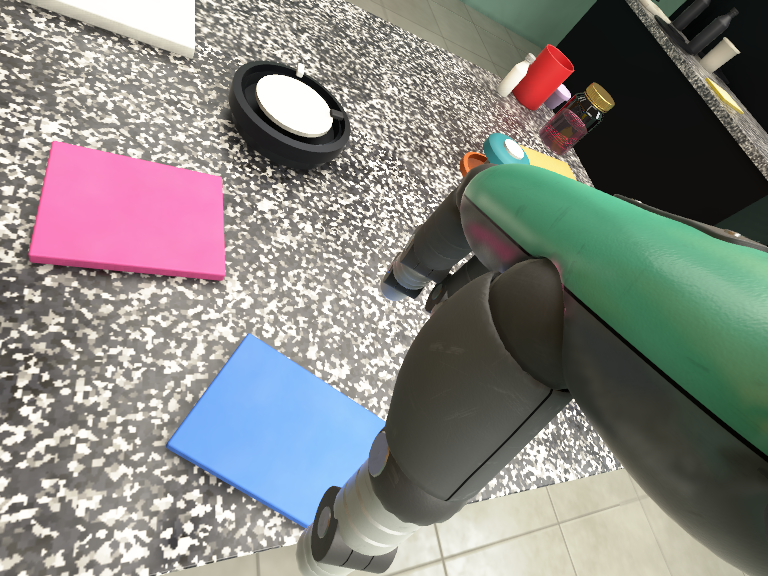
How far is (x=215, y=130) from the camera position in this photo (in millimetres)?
457

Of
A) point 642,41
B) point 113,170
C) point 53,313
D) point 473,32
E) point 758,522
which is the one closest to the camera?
point 758,522

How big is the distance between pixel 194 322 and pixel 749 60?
2.989 meters

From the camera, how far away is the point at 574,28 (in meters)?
2.443

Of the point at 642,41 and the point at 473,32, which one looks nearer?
the point at 642,41

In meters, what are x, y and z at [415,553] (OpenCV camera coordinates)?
(0.083, 0.703, 1.165)

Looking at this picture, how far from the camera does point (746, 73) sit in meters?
2.234

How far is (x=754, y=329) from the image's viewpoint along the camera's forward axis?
0.062 metres

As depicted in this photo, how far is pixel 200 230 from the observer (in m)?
0.375

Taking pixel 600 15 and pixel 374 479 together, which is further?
pixel 600 15

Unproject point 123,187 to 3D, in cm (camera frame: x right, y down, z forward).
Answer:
(-21.2, -8.2, 35.8)

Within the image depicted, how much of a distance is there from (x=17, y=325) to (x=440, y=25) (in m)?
3.552

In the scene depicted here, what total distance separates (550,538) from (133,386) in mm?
1511

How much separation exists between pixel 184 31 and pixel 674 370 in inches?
22.73

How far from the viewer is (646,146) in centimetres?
204.8

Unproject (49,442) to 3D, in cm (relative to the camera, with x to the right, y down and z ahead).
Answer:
(-20.0, 9.2, 26.3)

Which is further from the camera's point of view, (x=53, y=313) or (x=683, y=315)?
(x=53, y=313)

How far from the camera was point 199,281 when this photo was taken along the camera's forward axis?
0.363 meters

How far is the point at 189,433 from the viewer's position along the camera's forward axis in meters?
0.293

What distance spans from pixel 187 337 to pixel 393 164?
365 mm

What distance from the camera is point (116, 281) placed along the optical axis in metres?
0.329

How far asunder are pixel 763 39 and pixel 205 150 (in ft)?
9.580

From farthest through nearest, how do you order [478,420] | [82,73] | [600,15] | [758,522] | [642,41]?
[600,15] > [642,41] > [82,73] > [478,420] > [758,522]
